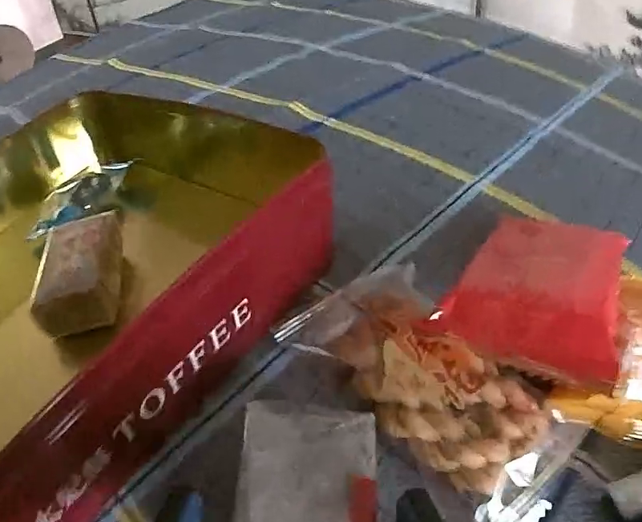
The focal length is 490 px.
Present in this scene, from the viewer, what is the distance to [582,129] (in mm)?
304

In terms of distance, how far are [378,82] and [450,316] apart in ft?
0.83

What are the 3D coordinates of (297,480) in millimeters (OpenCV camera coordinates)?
(-5, 53, 111)

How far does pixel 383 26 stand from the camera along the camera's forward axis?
1.503 feet

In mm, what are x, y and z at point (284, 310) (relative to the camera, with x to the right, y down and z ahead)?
(-14, 18, 181)

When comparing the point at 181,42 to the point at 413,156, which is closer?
the point at 413,156

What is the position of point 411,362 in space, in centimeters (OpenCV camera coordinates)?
(2.7, 3.0, 14.3)

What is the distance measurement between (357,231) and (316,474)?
0.13 meters

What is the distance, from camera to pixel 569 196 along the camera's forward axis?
0.24m

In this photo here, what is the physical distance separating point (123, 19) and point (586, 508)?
200.7cm

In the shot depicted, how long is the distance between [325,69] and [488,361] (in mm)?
294

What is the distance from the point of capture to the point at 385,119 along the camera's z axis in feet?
0.98

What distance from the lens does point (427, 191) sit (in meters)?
0.24

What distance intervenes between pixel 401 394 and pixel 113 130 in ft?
0.71

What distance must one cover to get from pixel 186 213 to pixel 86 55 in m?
0.38

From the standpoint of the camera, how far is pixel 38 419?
0.323 feet

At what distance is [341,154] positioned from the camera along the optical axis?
10.55 inches

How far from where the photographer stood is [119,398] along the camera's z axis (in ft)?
0.40

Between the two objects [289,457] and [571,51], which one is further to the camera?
[571,51]

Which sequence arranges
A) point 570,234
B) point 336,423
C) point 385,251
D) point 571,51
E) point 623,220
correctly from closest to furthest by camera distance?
point 336,423 < point 570,234 < point 385,251 < point 623,220 < point 571,51

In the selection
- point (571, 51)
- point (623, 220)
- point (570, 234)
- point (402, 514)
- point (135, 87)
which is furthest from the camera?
point (571, 51)

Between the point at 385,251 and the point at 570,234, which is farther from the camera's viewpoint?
the point at 385,251

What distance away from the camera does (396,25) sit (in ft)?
1.53
